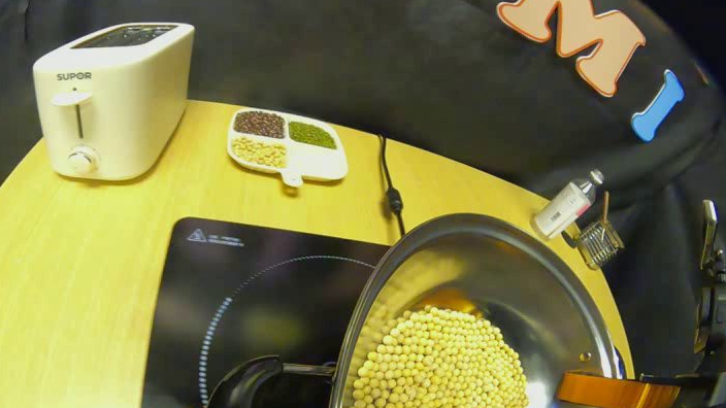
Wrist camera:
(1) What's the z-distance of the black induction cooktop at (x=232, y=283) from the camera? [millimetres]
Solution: Around 200 millimetres.
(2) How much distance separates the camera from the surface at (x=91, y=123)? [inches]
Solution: Depth: 8.2 inches.
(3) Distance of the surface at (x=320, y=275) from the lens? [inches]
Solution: Roughly 9.2 inches from the viewpoint.
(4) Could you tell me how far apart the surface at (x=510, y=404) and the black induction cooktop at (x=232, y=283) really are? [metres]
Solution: I'd say 0.235 metres.
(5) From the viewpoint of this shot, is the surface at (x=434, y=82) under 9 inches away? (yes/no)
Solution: No
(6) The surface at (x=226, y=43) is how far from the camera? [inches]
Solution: About 15.3 inches from the camera.
